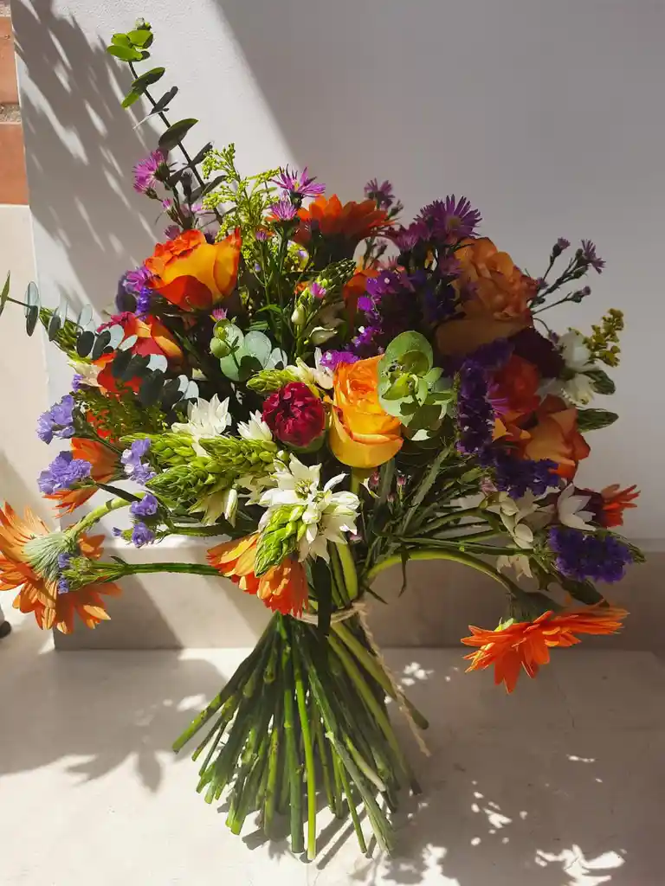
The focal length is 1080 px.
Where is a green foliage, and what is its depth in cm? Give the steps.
Location: (413, 385)
Edges: (401, 333), (427, 438)
Size in pixels = √((427 - 401)² + (438 - 333)²) = 108 px
Actual size ≈ 5.6 cm
Depth = focal length × actual size / size in pixels = 1080 × 5.6 / 108 = 56.0 cm
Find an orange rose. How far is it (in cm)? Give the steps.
Location: (487, 298)
Edges: (468, 353), (503, 253)
Size in pixels = √((503 - 468)² + (353 - 253)²) = 106 px
Actual size ≈ 5.8 cm
Depth = focal length × actual size / size in pixels = 1080 × 5.8 / 106 = 59.1 cm
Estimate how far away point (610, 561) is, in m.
0.603
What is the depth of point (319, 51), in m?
0.842
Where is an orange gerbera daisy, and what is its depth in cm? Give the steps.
Location: (537, 640)
Edges: (468, 669), (625, 611)
Size in pixels = √((625 - 468)² + (669 - 611)²) = 167 px
Actual size ≈ 9.5 cm
Depth = focal length × actual size / size in pixels = 1080 × 9.5 / 167 = 61.4 cm
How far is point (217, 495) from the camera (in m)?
0.617
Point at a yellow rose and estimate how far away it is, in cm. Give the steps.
Location: (362, 417)
Edges: (353, 363), (369, 467)
Size in pixels = √((369 - 353)² + (467 - 363)²) = 105 px
Actual size ≈ 5.6 cm
Depth = focal length × actual size / size in pixels = 1080 × 5.6 / 105 = 57.6 cm
